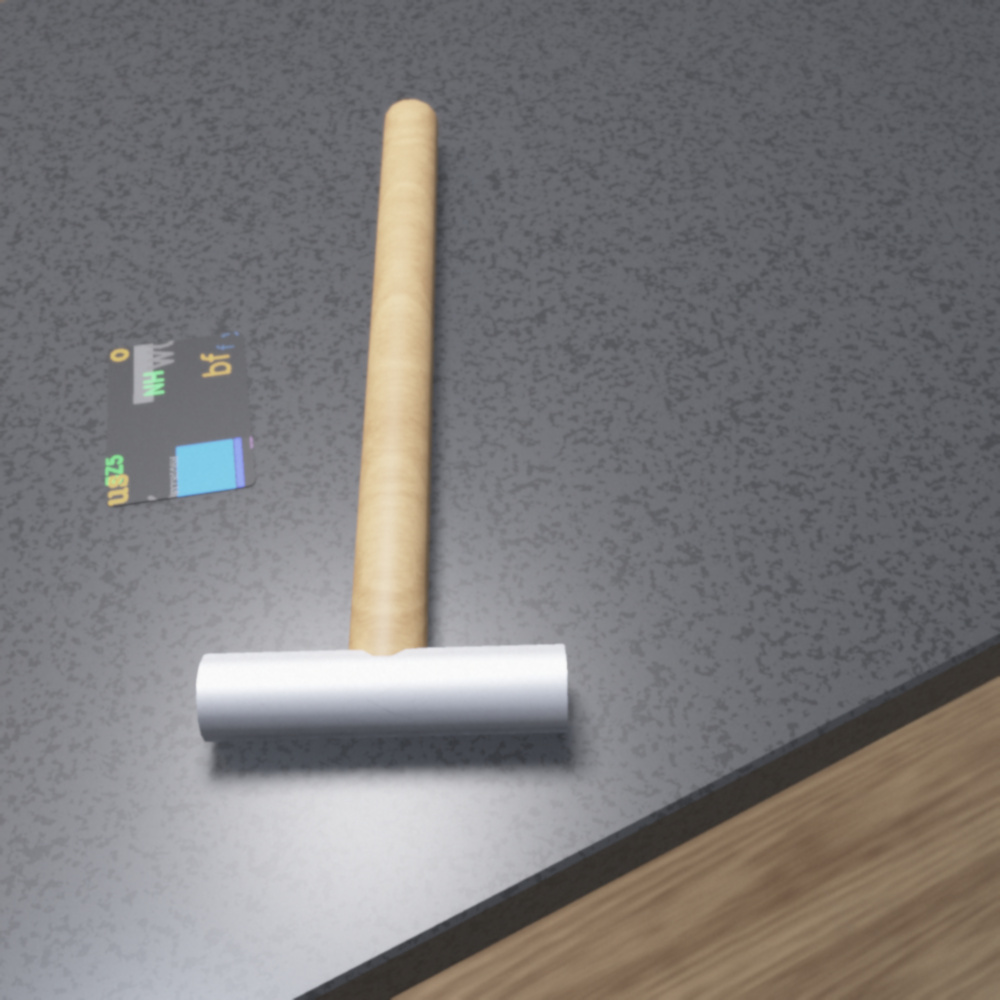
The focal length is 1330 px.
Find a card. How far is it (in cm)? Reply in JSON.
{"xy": [178, 420], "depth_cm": 50.5}
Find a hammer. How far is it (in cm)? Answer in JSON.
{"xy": [391, 536], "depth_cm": 43.2}
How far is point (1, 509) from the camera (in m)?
0.478
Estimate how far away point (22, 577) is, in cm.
45.7
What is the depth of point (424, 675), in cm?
39.5
